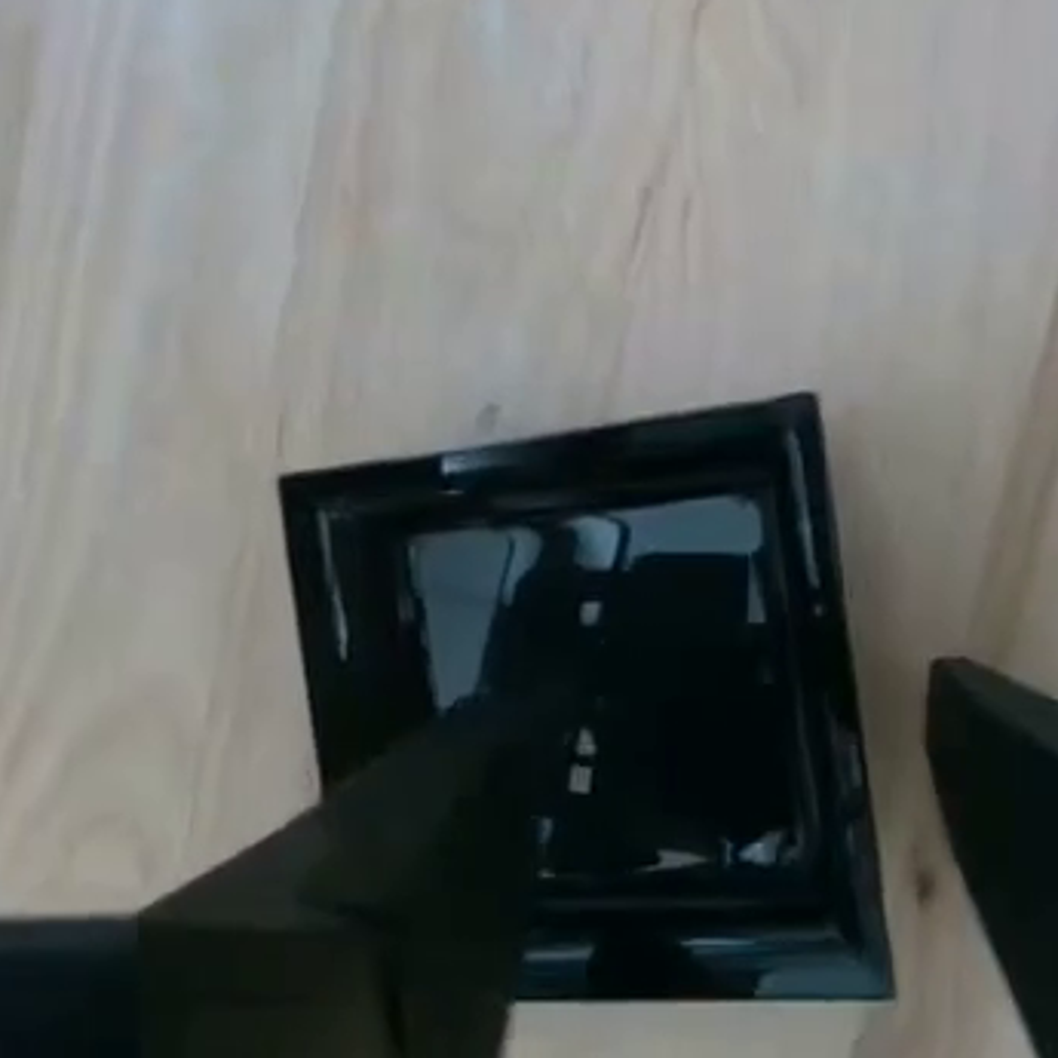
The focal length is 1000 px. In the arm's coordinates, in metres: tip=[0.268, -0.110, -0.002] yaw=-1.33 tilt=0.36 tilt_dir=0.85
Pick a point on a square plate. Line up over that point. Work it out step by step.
Square plate: pixel (565, 667)
Going straight down, the gripper lands at: (728, 694)
Gap right in the image ~ -0.015 m
Gap up in the image ~ 0.005 m
Image right, in the arm's axes = (cos(yaw), sin(yaw)) = (cos(-1.33), sin(-1.33)) = (0.238, -0.971)
Image up, in the arm's axes = (-sin(yaw), cos(yaw)) = (0.971, 0.238)
Move = gap right * image right + gap up * image up = -0.015 * (0.238, -0.971) + 0.005 * (0.971, 0.238) = (0.001, 0.016) m
Goal = tip + move = (0.268, -0.110) + (0.001, 0.016) = (0.269, -0.094) m
Length of the move = sqrt(0.001**2 + 0.016**2) = 0.016 m
Lined up already (within 0.02 m)? 0.016 < 0.02, so yes
